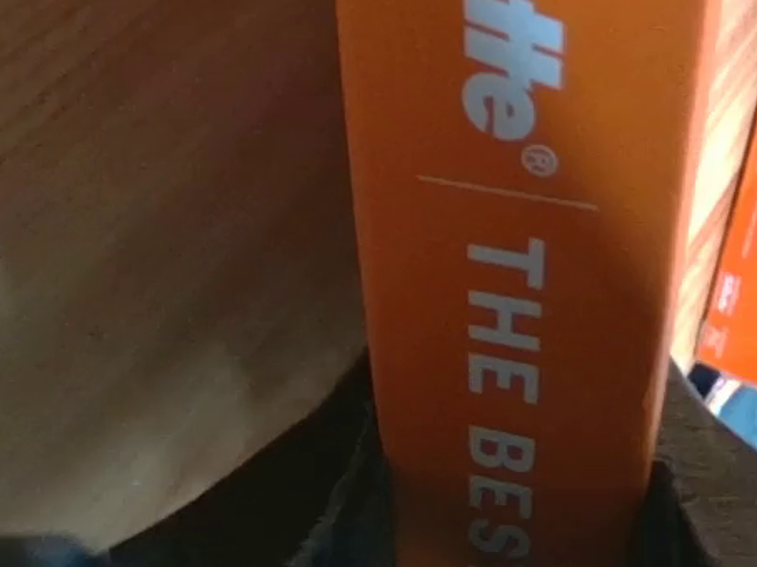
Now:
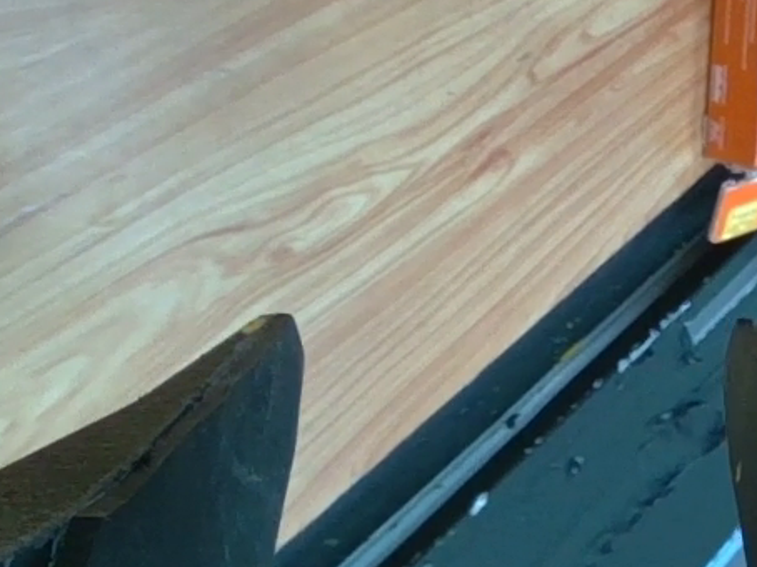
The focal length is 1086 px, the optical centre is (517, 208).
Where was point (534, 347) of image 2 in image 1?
out of view
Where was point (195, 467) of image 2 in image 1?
on the gripper
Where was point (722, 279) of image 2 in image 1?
hidden
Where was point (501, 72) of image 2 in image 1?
hidden
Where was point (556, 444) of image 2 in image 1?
out of view
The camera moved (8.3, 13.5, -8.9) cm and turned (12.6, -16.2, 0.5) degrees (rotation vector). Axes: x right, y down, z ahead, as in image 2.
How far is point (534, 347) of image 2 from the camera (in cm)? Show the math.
Match in image 1: out of view, so can't triangulate
Depth by eye ≈ 35.0 cm
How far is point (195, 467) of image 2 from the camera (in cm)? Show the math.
Match in image 1: it moves with the camera, so can't triangulate
Depth by eye ≈ 10.1 cm
